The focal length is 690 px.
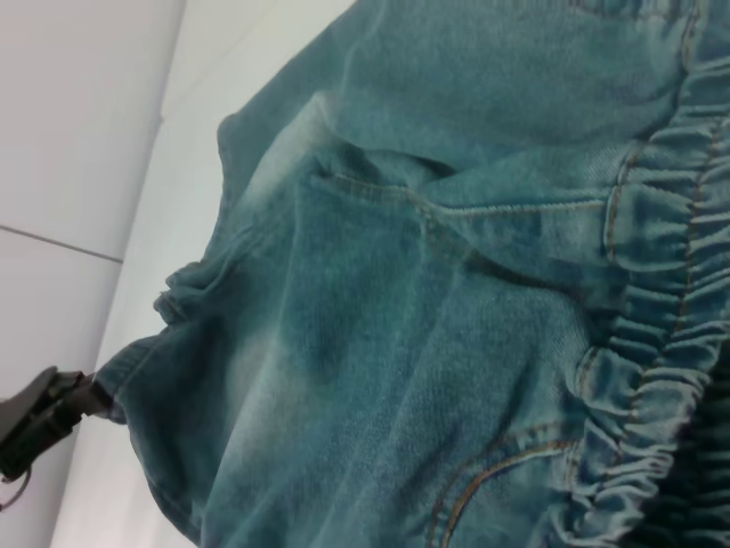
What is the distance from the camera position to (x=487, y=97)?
0.28m

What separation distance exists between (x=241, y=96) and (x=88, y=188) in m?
0.34

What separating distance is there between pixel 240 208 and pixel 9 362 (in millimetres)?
494

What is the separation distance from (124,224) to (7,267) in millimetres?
150

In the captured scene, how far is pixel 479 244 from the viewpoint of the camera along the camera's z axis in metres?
0.27

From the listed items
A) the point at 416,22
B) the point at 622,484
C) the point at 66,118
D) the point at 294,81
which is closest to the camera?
the point at 622,484

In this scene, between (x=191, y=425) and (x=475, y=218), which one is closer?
(x=475, y=218)

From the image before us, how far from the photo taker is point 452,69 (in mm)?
305

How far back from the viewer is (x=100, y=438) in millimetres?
740

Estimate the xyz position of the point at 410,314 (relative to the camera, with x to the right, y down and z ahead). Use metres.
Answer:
(0.017, 0.018, 0.308)

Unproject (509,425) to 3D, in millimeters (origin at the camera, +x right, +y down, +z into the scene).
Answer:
(49, 53, 245)

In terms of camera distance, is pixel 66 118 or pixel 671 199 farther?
pixel 66 118

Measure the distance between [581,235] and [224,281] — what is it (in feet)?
1.00

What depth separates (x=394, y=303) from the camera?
0.32m

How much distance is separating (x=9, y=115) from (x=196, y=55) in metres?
0.24

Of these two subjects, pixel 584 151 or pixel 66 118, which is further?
pixel 66 118

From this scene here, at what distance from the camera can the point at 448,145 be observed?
0.29 m

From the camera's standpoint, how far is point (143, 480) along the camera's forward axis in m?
0.58

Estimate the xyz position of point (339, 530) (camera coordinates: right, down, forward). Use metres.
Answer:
(-0.015, 0.114, 0.311)

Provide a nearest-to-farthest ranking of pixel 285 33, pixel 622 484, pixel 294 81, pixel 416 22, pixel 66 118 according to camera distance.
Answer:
pixel 622 484 < pixel 416 22 < pixel 294 81 < pixel 285 33 < pixel 66 118

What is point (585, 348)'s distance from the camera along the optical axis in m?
0.22

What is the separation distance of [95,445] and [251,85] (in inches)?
16.54

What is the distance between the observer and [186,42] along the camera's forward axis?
92.4 cm
